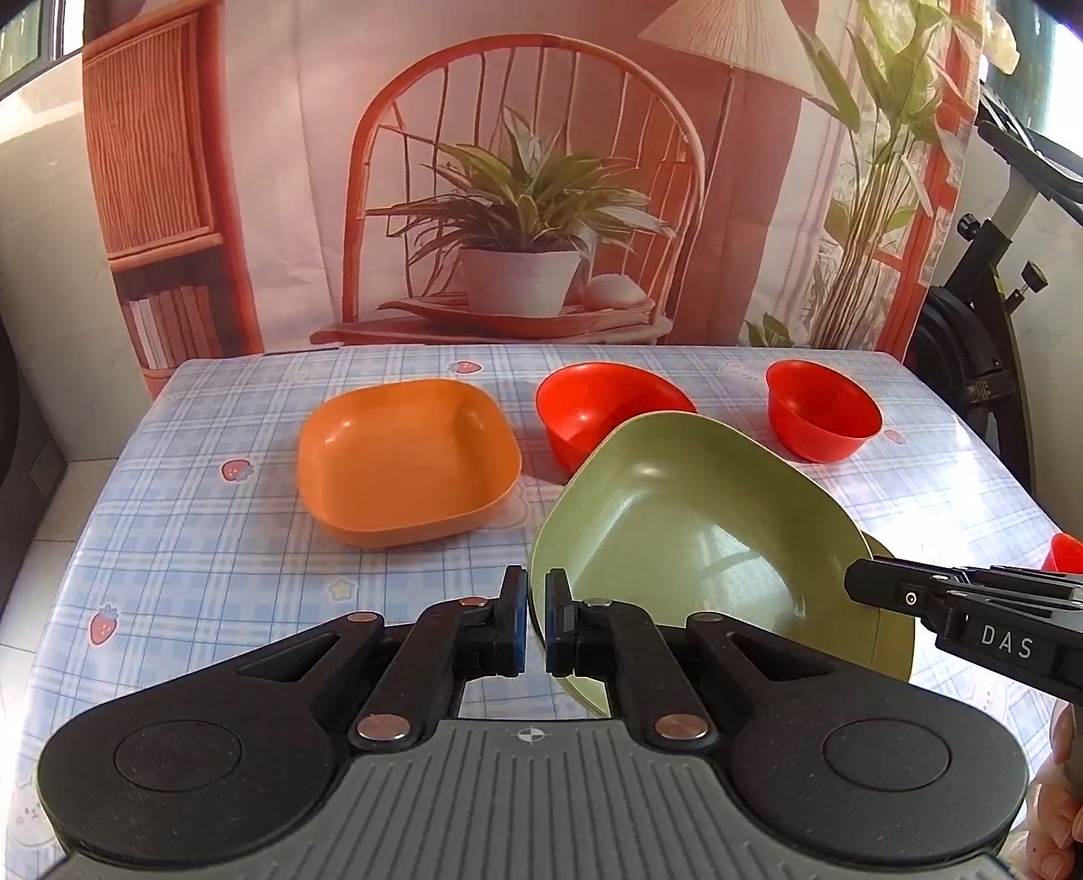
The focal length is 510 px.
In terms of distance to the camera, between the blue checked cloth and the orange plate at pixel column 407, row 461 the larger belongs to the orange plate.
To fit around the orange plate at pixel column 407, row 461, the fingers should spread 15.0 centimetres.
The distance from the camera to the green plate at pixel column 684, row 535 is 20.1 centimetres.
